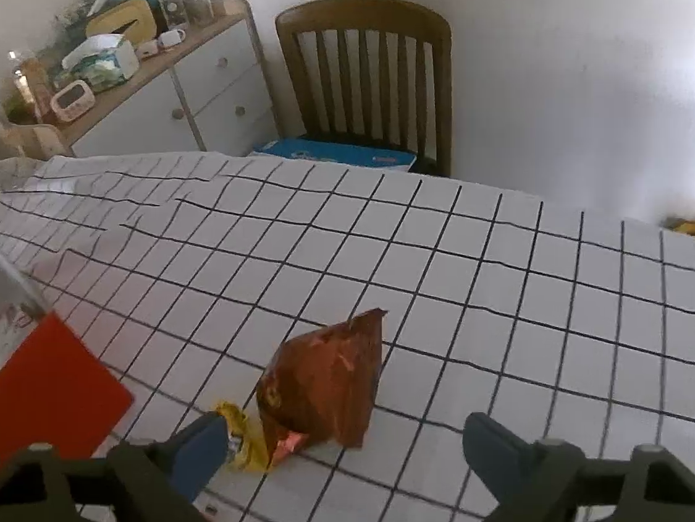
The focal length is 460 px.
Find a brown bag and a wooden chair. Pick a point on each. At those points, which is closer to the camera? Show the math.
Brown bag: at (327, 380), depth: about 23.1 cm
Wooden chair: at (367, 77), depth: about 94.4 cm
Comparison: 23.1 < 94.4
Closer: brown bag
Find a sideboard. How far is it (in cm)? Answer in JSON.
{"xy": [160, 95], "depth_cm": 76.6}
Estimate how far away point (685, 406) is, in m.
0.237
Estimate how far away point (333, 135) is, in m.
1.092
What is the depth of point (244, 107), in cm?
101.1
